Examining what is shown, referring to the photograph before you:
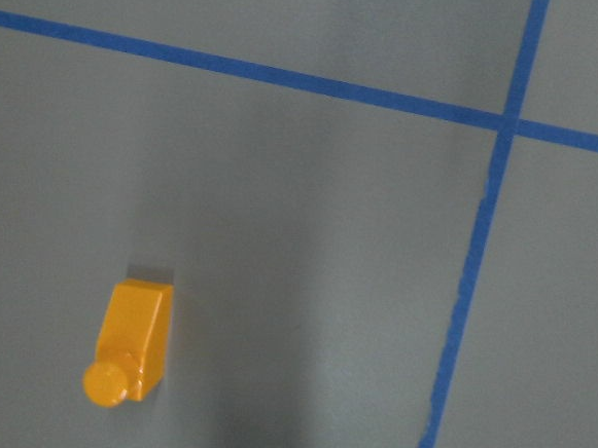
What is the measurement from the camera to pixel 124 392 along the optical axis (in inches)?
10.57

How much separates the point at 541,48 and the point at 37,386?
1.289 ft

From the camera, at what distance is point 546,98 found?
28.3 centimetres

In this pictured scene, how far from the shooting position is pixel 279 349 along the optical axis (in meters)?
0.313

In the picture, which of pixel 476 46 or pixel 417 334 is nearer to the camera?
pixel 476 46

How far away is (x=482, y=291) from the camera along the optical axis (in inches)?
11.74

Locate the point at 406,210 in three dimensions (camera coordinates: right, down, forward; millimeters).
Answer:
(67, -9, 297)

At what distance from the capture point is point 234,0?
0.292m

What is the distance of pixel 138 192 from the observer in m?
0.309

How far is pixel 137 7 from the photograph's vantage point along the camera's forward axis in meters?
0.297

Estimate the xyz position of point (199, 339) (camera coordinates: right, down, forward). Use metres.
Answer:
(-0.066, 0.077, 0.316)

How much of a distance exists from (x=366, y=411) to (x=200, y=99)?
0.228 meters

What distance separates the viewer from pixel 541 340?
298 mm

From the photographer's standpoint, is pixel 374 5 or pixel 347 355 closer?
pixel 374 5

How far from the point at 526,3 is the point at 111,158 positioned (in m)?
0.272

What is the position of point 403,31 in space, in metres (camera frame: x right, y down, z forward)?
(0.063, -0.117, 0.286)

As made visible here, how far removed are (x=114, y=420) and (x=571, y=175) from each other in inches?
13.24

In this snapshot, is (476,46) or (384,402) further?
(384,402)

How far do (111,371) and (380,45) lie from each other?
24.7 cm

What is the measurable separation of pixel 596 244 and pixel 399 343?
0.442 feet

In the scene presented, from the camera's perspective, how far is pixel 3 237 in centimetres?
31.9
